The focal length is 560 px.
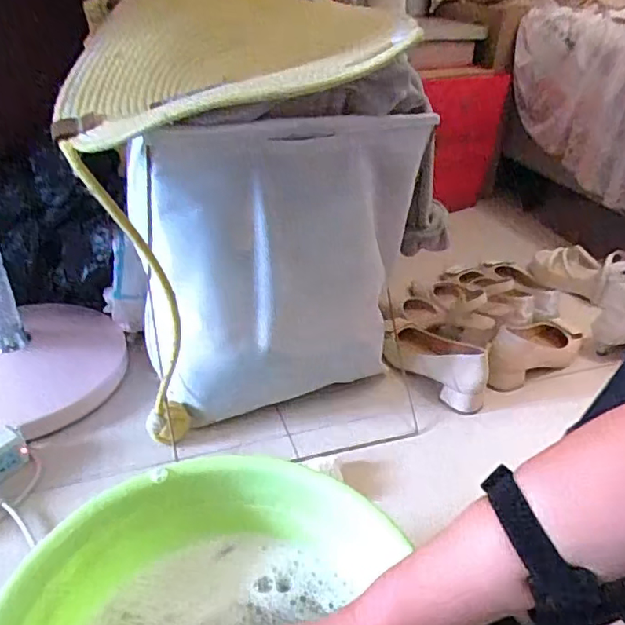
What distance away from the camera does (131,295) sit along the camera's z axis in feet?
2.93

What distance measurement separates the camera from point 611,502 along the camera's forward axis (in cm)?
31.9

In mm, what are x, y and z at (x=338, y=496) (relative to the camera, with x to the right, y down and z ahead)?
(26, 182, 559)

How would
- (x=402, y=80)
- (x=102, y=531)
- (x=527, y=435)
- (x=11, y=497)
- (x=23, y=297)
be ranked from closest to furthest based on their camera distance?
(x=102, y=531), (x=402, y=80), (x=11, y=497), (x=527, y=435), (x=23, y=297)

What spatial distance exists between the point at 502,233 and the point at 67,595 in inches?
52.93

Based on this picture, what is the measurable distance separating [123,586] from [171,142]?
0.44 metres

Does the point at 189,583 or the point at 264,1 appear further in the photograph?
the point at 264,1

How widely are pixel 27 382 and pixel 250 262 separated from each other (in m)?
0.41

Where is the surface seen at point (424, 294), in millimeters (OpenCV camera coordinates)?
(217, -34, 1093)

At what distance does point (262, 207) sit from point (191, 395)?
290mm

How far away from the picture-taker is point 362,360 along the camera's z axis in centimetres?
82.9

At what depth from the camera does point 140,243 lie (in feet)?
1.90

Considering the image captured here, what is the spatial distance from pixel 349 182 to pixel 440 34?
2.994 feet

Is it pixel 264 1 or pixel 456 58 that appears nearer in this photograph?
pixel 264 1

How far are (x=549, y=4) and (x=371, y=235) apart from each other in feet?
3.21

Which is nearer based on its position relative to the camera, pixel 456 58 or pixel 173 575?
pixel 173 575

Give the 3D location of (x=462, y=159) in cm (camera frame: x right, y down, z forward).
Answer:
(39.6, -40.2, 148.5)

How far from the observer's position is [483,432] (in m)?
0.84

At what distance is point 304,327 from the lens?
72.5cm

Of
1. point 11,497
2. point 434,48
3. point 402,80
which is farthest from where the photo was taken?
point 434,48

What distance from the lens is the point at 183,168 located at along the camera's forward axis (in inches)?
23.73

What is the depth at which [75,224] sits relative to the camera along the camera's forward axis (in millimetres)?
860

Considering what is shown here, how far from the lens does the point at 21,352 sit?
0.84 meters
